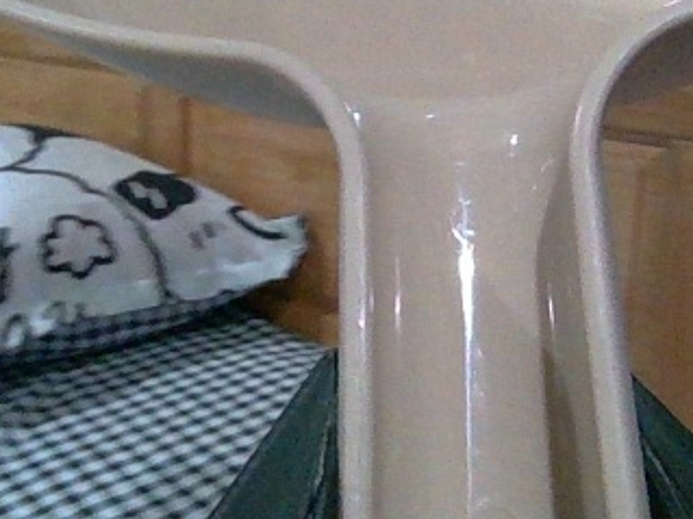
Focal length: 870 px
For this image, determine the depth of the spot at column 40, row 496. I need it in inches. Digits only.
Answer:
24.7
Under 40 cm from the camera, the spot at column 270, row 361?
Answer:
No.
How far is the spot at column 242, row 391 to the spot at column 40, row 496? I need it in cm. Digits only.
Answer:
22.8
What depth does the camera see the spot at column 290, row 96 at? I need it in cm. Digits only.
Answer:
10.7
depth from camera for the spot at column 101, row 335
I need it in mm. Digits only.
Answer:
796
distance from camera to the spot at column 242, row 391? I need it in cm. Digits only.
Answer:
81.7
